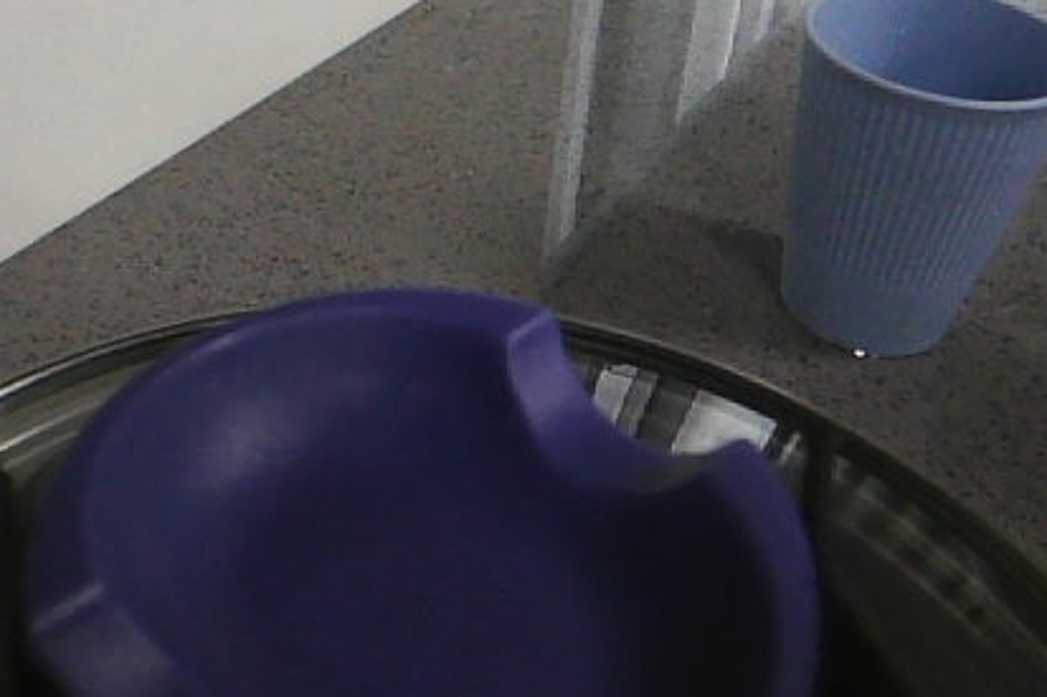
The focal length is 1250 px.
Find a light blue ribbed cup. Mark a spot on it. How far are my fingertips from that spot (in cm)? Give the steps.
Where the fingertips would meet: at (415, 540), depth ≈ 11.6 cm
Light blue ribbed cup: at (934, 196), depth ≈ 37.5 cm
Forward = object depth − fingertip depth = 37.5 − 11.6 = 25.9 cm
Right of the fingertips ≈ 15.4 cm
Down from the fingertips ≈ -3.0 cm
Distance = √(forward² + right² + down²) = √(25.9² + 15.4² + (-3.0)²) = 30.3 cm
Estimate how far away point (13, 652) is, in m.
0.10
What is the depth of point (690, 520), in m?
0.10
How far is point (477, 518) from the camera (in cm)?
11.3
